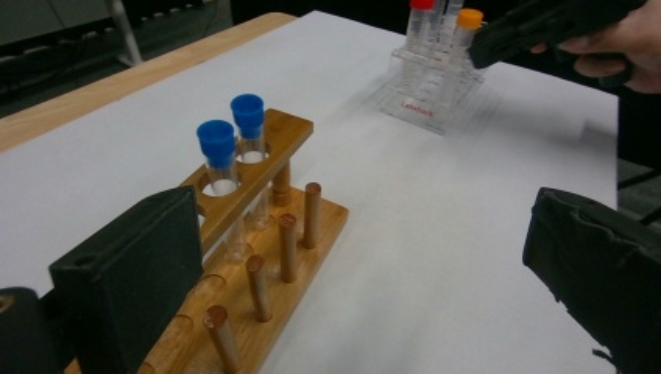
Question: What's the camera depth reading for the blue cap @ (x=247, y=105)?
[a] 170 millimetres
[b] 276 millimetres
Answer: a

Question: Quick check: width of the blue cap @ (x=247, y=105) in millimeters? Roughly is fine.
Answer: 15 millimetres

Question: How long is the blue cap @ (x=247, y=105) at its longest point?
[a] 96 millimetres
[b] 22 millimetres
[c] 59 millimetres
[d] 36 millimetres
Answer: b

